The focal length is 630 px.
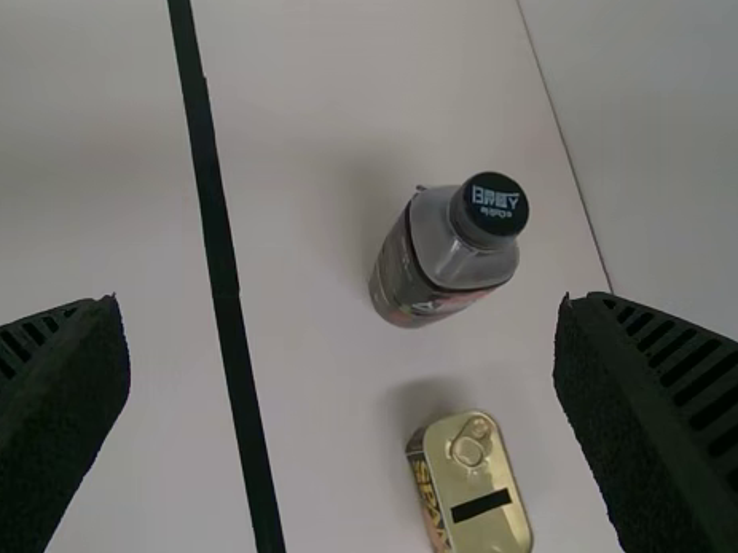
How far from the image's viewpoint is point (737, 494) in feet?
0.22

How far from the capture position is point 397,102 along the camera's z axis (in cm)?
53.0

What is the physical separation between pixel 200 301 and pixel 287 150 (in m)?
0.14

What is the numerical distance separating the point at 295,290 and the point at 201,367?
85mm

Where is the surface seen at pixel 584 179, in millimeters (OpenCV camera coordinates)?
(188, -85, 540)

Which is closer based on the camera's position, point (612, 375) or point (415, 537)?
point (612, 375)

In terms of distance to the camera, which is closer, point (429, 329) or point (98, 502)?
point (98, 502)

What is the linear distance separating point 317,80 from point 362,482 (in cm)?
31.8

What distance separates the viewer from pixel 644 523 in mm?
78

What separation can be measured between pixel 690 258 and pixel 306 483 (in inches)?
12.32

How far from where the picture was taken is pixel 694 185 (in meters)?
0.43

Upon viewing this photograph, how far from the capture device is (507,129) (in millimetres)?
547

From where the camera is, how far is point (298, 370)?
0.44 m

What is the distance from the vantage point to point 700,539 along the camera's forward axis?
6.4 centimetres

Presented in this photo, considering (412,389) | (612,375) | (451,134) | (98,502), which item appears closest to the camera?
(612,375)

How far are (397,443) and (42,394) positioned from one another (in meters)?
0.38

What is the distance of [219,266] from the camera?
0.45 meters

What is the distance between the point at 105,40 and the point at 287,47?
14.1cm

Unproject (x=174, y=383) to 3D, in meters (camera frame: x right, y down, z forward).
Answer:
(-0.130, 0.071, 0.422)

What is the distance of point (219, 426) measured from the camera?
1.378ft

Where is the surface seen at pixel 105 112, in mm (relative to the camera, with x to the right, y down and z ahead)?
(-196, -122, 469)

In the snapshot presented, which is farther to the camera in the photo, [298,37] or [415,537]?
[298,37]

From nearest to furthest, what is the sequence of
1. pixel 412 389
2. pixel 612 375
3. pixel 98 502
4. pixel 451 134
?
pixel 612 375 < pixel 98 502 < pixel 412 389 < pixel 451 134
